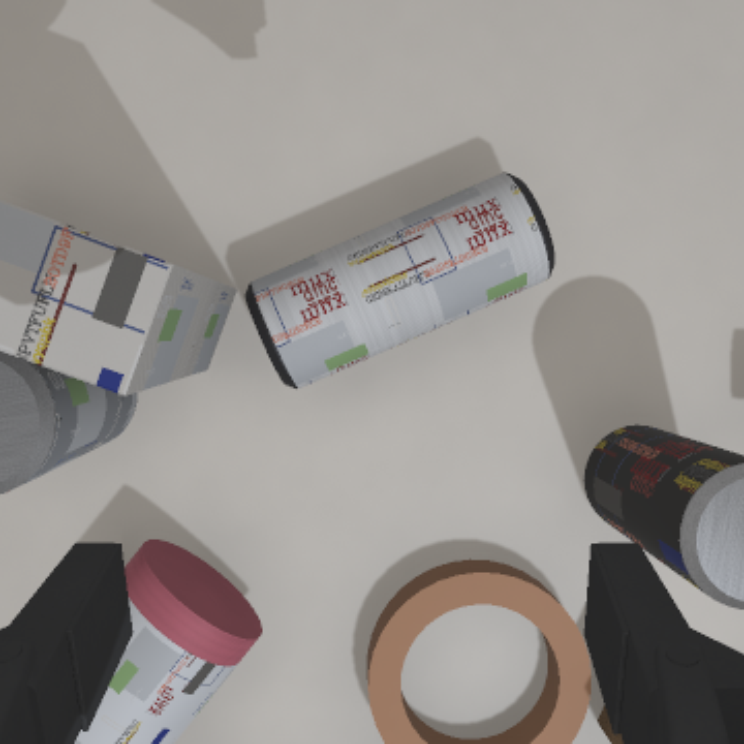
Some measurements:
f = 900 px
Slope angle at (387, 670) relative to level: 0°
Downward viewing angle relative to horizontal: 87°
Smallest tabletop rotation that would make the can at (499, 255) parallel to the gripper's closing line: 23°
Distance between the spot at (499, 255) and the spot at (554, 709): 217 mm
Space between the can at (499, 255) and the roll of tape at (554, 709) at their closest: 109 mm
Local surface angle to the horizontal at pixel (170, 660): 11°
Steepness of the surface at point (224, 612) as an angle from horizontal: 90°
